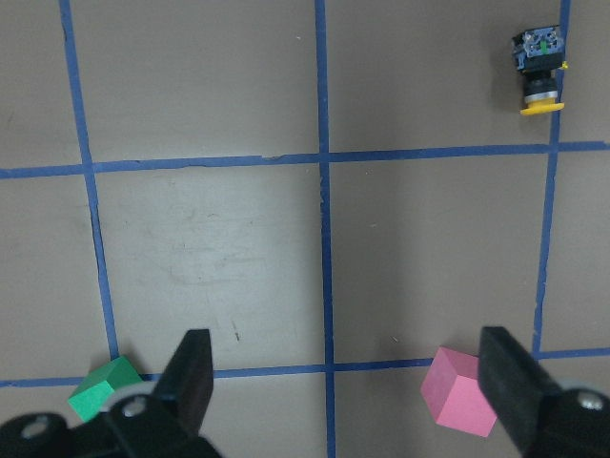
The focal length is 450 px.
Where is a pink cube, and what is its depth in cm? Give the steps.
Pixel: (458, 405)
Opposite edges: (451, 428), (472, 356)
Size in pixels = √((472 − 451)² + (428 − 356)²) = 75 px
True size ≈ 8.0 cm
Depth = focal length × true size / size in pixels = 450 × 8.0 / 75 = 48.0 cm
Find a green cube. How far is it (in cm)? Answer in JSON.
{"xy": [117, 374], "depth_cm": 47.2}
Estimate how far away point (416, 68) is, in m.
0.442
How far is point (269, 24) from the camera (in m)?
0.428
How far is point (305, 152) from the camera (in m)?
0.456
